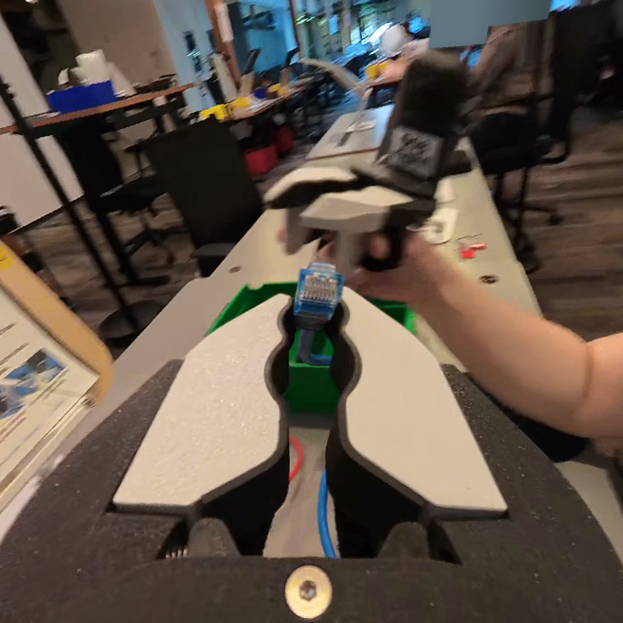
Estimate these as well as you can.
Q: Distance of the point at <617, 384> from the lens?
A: 14.1 inches, roughly.
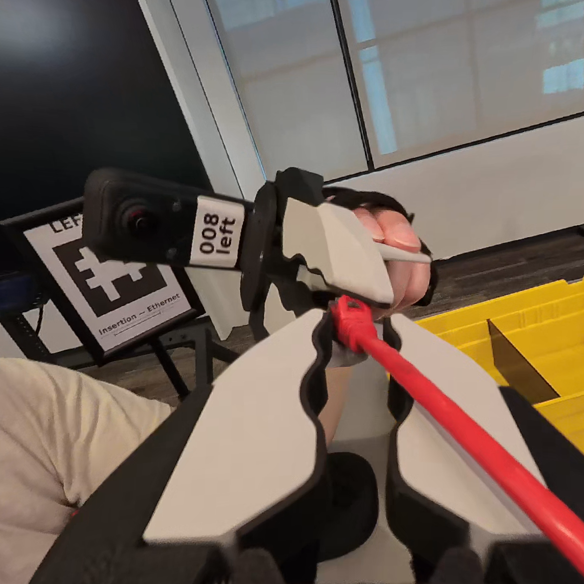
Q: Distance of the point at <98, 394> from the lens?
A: 15.9 inches, roughly.
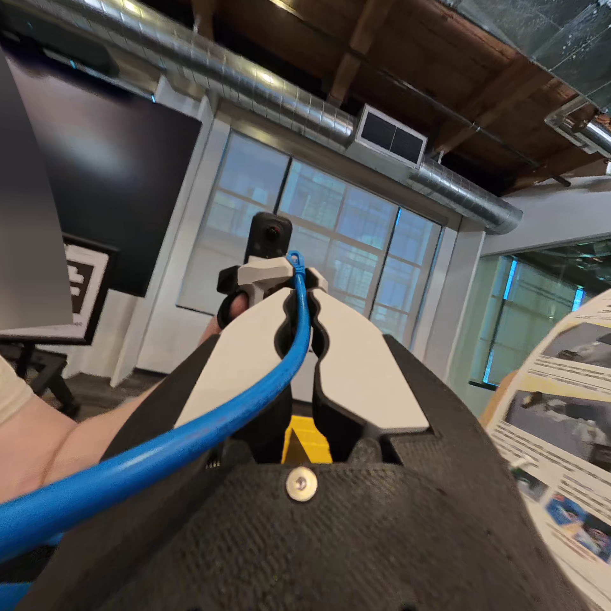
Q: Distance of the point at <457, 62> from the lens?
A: 84.8 inches, roughly.
